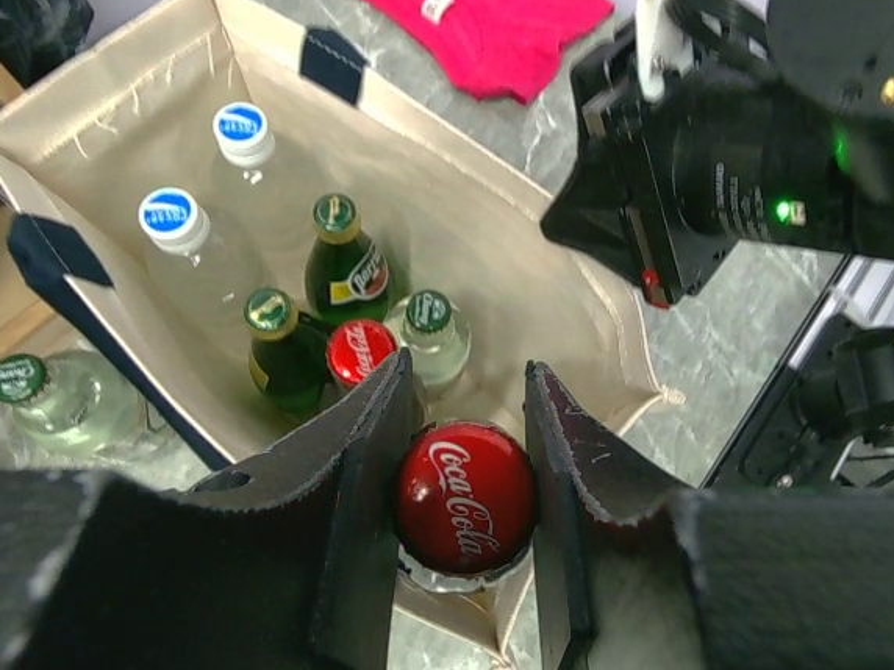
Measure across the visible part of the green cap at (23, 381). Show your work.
Real size ≈ 2.5 cm
Endpoints: (23, 355), (23, 400)
Apparent size = 400 − 355 = 45 px
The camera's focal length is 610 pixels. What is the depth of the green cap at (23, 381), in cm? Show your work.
Distance from the camera = focal length × real size / apparent size = 610 × 2.5 / 45 = 33.9 cm
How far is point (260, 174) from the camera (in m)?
0.377
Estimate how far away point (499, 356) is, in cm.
48.0
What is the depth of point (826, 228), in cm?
18.4
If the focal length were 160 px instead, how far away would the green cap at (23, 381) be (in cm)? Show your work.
Distance from the camera = focal length × real size / apparent size = 160 × 2.5 / 45 = 8.9 cm
